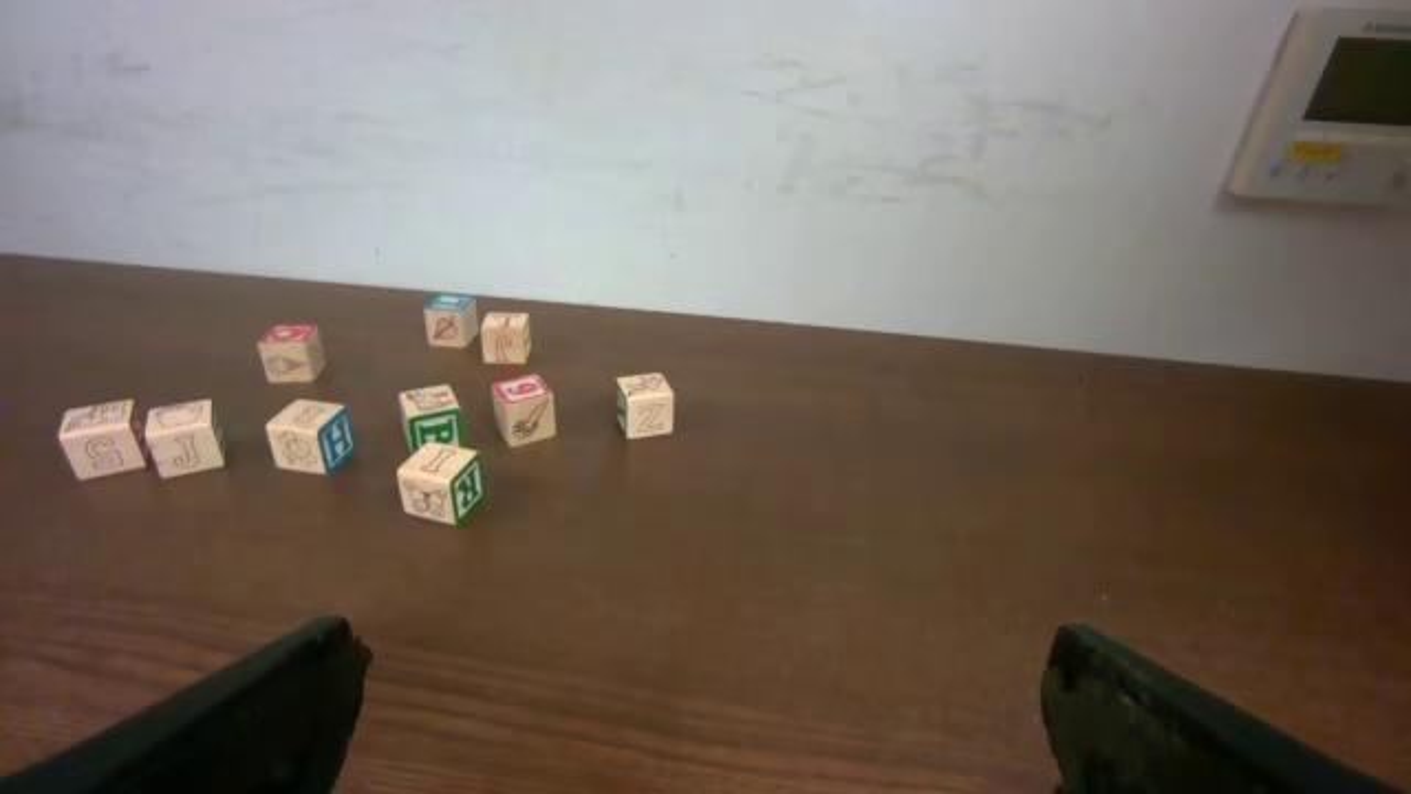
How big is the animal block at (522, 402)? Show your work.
Physical size: about 3.8 cm
Opposite edges: (517, 380), (531, 440)
Apparent size = sqrt((531 - 517)^2 + (440 - 380)^2) = 62 px
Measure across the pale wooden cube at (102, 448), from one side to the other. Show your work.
Physical size: about 3.6 cm
Opposite edges: (94, 407), (107, 472)
Apparent size = sqrt((107 - 94)^2 + (472 - 407)^2) = 66 px
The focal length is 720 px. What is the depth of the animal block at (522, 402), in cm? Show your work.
Depth = focal length * physical size / apparent size = 720 * 3.8 / 62 = 44.1 cm
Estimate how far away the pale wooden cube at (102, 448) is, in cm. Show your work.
Depth = focal length * physical size / apparent size = 720 * 3.6 / 66 = 39.3 cm
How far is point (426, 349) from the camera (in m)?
0.55
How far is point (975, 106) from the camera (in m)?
0.53
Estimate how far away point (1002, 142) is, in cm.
53.5
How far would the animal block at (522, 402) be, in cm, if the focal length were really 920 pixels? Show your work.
Depth = focal length * physical size / apparent size = 920 * 3.8 / 62 = 56.4 cm
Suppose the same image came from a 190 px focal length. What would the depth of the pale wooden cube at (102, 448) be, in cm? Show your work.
Depth = focal length * physical size / apparent size = 190 * 3.6 / 66 = 10.4 cm
